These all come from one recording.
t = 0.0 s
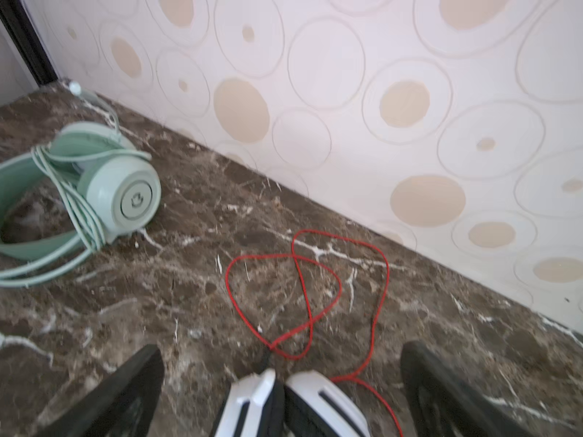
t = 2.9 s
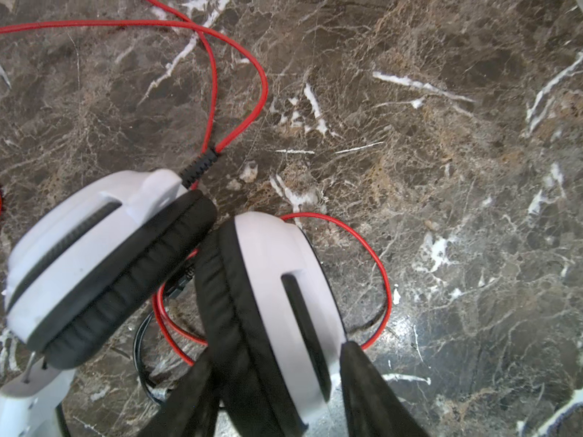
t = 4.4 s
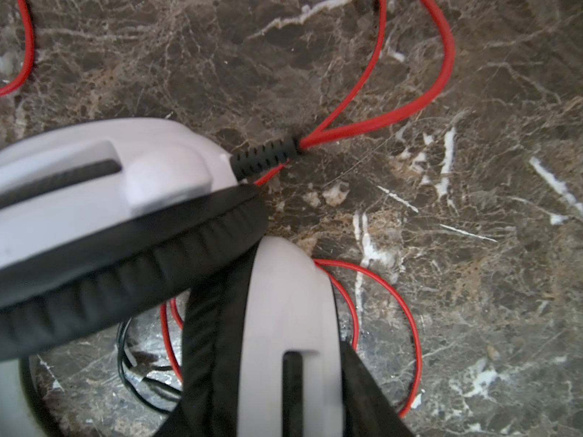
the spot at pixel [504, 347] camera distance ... 17.4 centimetres
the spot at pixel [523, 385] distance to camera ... 17.9 centimetres
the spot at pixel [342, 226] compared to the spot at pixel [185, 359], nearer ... The spot at pixel [185, 359]
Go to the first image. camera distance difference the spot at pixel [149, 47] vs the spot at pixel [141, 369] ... 30.5 centimetres
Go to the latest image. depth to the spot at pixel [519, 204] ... 16.1 centimetres
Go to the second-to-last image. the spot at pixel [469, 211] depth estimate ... 20.2 centimetres
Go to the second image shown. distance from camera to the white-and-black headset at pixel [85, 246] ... 8.8 centimetres
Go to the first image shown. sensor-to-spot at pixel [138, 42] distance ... 38.6 centimetres
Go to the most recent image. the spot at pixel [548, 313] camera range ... 17.3 centimetres
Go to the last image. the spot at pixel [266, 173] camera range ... 14.8 centimetres
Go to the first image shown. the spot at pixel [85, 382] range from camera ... 25.3 centimetres
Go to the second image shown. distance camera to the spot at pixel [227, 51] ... 18.9 centimetres
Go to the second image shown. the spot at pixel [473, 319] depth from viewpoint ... 20.2 centimetres
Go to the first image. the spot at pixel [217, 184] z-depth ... 43.6 centimetres
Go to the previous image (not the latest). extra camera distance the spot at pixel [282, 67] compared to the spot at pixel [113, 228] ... 9.9 centimetres
